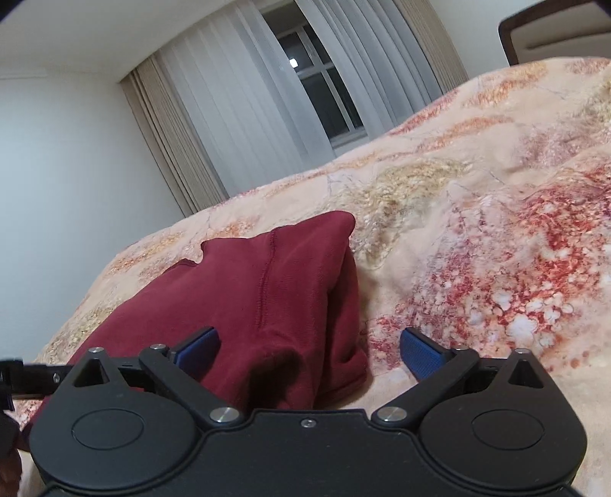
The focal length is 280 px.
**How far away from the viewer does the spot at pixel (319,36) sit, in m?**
About 2.063 m

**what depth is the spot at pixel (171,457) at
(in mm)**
About 39 mm

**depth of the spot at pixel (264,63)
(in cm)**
About 220.7 cm

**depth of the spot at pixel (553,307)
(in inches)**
About 3.6 in

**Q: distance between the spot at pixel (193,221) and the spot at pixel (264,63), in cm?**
About 228.9 cm

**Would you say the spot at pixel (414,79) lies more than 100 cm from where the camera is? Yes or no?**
Yes

